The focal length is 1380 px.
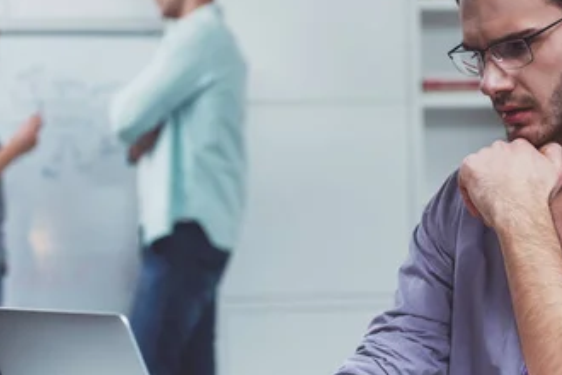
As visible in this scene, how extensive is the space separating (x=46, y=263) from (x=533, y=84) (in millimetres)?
2775

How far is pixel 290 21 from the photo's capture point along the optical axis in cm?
454

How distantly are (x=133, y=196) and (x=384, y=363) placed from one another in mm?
2583

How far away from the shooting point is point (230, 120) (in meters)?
4.19

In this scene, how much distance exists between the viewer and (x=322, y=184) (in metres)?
4.53

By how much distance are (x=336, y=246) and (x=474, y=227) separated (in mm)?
2758

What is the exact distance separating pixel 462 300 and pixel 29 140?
2.70m

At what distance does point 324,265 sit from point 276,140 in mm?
436

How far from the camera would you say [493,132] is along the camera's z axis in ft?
15.6

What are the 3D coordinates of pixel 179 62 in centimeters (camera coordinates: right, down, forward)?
(-30, -37, 412)

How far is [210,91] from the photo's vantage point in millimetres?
4141

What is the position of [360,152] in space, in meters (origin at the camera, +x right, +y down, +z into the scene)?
(0.26, -0.11, 4.51)

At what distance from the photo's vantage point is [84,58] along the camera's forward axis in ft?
14.0

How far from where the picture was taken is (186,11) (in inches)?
168

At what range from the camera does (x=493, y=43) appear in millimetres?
1671

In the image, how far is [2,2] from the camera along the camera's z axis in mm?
4474

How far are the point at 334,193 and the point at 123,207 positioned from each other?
719mm

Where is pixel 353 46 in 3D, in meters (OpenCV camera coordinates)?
(0.24, -0.46, 4.52)
